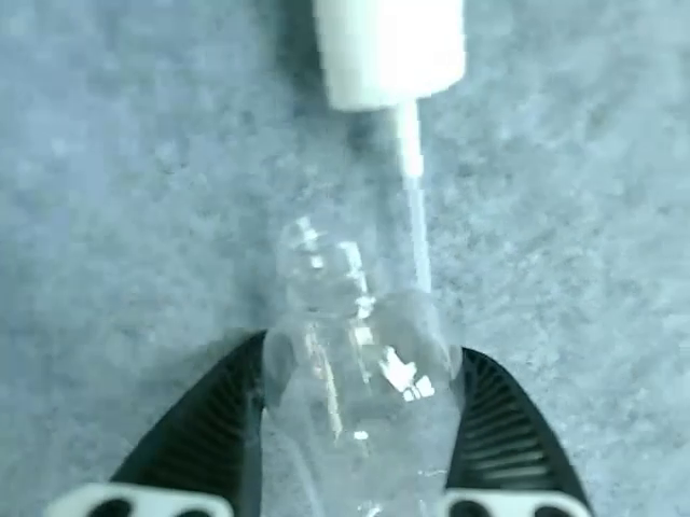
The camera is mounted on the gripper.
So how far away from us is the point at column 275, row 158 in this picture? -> The camera is 4.0 in from the point at column 275, row 158.
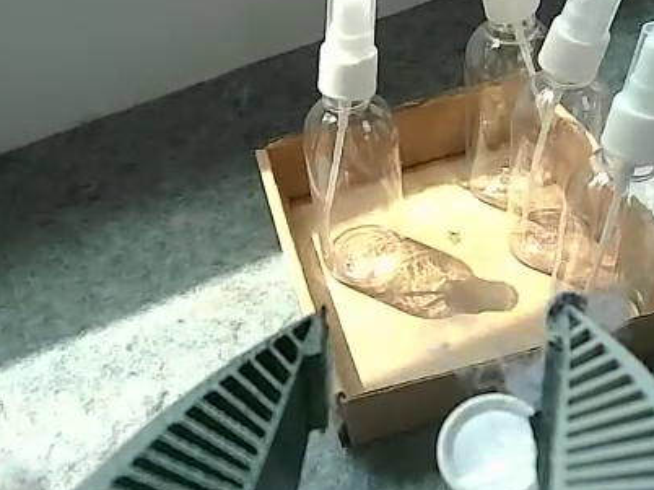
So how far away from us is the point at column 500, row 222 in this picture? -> The camera is 13.2 in from the point at column 500, row 222.
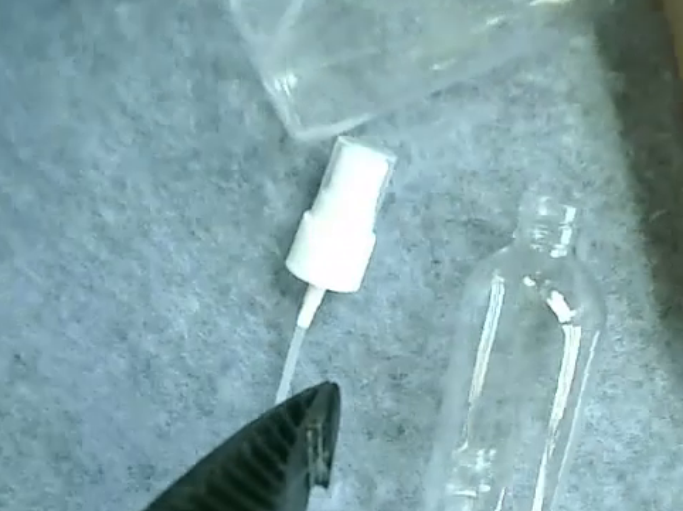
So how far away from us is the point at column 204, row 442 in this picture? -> The camera is 8.4 in from the point at column 204, row 442.
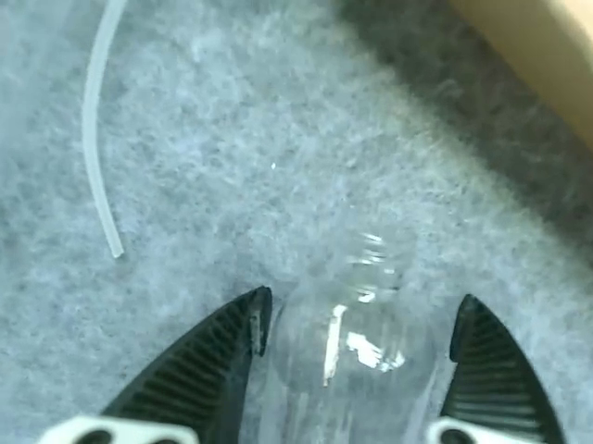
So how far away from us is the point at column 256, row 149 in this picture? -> The camera is 4.4 in from the point at column 256, row 149.
